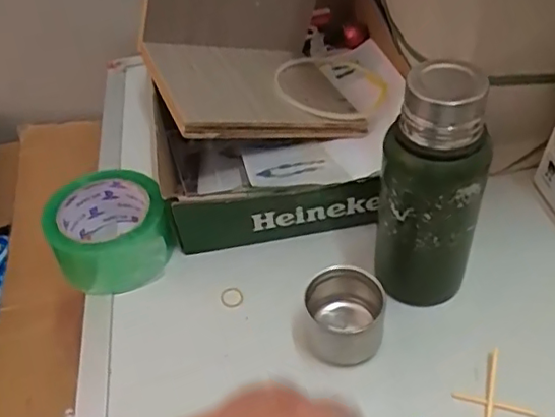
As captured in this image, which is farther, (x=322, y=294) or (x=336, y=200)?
(x=336, y=200)

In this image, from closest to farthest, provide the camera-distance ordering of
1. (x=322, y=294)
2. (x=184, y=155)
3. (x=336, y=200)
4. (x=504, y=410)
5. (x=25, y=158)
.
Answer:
(x=504, y=410) < (x=322, y=294) < (x=336, y=200) < (x=184, y=155) < (x=25, y=158)

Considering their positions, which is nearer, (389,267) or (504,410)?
(504,410)

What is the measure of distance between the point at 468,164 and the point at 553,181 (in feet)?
0.662

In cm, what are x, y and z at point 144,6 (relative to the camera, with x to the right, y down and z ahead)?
(-14.5, -22.1, 65.8)

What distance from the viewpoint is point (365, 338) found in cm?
45.3

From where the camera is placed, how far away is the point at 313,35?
0.772 metres

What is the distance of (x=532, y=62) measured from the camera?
1.837 feet

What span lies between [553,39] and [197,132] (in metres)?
0.335

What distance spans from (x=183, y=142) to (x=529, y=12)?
1.251 ft

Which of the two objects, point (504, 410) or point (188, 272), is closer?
point (504, 410)

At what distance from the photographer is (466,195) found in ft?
1.375

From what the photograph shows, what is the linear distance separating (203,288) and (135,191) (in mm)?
113

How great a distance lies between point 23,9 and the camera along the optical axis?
0.548 metres

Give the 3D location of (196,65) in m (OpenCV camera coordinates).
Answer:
(-0.091, -0.161, 0.678)

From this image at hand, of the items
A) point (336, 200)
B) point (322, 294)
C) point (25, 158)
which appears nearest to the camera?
point (322, 294)

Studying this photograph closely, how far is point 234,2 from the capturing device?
0.727 m

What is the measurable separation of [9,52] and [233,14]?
0.263 m

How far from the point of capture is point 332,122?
619 millimetres

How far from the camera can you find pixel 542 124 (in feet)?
1.911

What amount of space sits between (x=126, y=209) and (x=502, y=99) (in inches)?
14.45

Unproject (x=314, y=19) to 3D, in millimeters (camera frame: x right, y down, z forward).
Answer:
(48, -244, 779)

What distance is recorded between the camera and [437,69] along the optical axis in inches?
15.97
